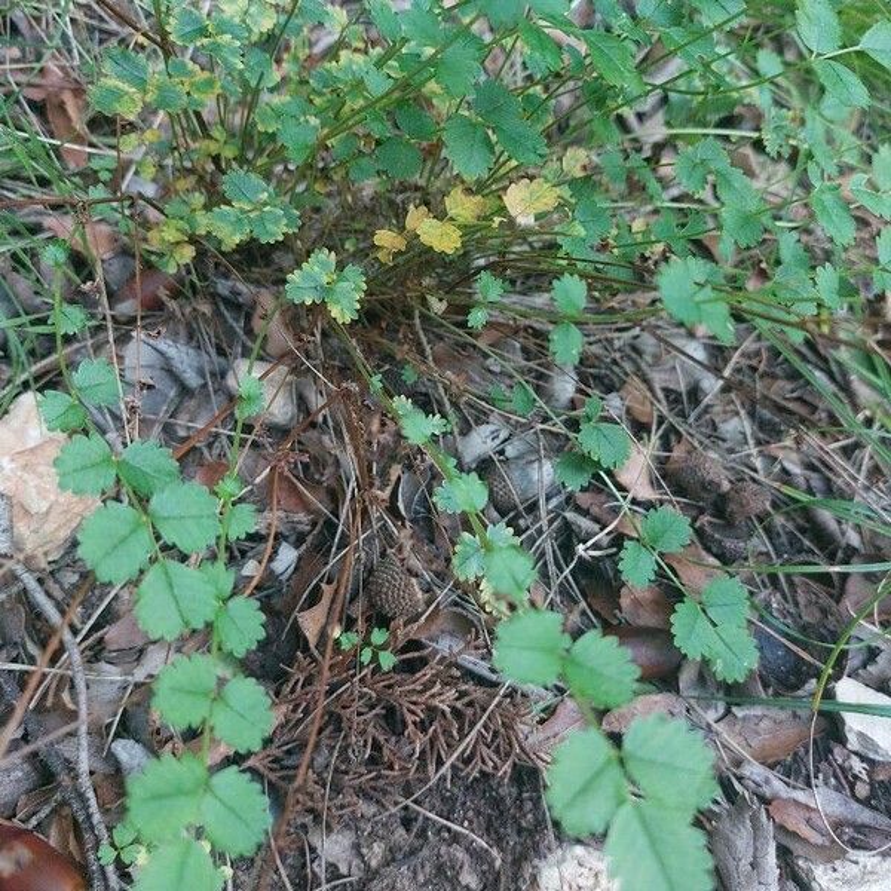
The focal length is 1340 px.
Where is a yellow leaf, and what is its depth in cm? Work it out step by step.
Position in the image: (530, 199)
Edge pixels: (505, 205), (559, 192)
Size in the image = √((559 - 505)² + (205 - 192)²) = 56 px
Physical size ≈ 1.6 cm
Distance from the camera = focal length · physical size / size in the image = 1340 · 1.6 / 56 = 38.3 cm
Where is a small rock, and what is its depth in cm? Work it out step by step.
Position in the image: (271, 392)
Edge pixels: (236, 360), (296, 419)
Size in the image = √((296 - 236)² + (419 - 360)²) = 84 px
Physical size ≈ 2.6 cm
Distance from the camera = focal length · physical size / size in the image = 1340 · 2.6 / 84 = 41.5 cm
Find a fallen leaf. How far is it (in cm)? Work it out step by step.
Position in the image: (76, 235)
Edge pixels: (43, 220), (118, 247)
Size in the image = √((118 - 43)² + (247 - 220)²) = 80 px
Physical size ≈ 2.5 cm
Distance from the camera = focal length · physical size / size in the image = 1340 · 2.5 / 80 = 41.9 cm
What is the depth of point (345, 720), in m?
0.365
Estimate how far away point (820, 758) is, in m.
0.397
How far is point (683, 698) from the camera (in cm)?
39.5
